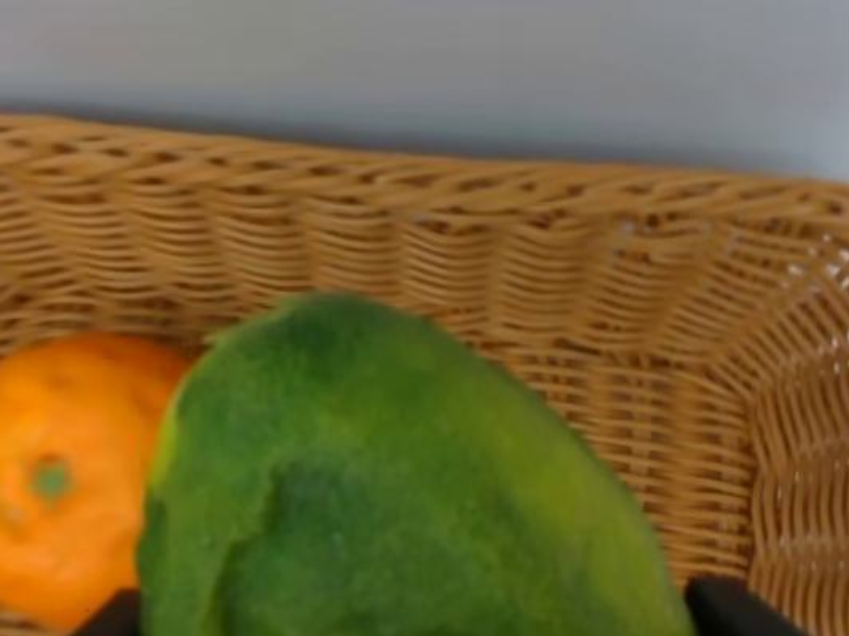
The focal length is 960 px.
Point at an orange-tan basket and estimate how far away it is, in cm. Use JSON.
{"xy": [709, 319], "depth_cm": 28.3}
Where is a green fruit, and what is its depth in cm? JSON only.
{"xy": [398, 569], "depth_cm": 8.8}
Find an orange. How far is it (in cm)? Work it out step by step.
Location: (50, 447)
Edge pixels: (17, 611), (84, 334)
Apparent span = sqrt((84 - 17)^2 + (611 - 334)^2) = 285 px
Physical span: about 7.3 cm
Distance = focal length * physical span / apparent span = 960 * 7.3 / 285 = 24.6 cm
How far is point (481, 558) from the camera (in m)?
0.087
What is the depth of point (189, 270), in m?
0.286
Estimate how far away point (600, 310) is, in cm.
28.7
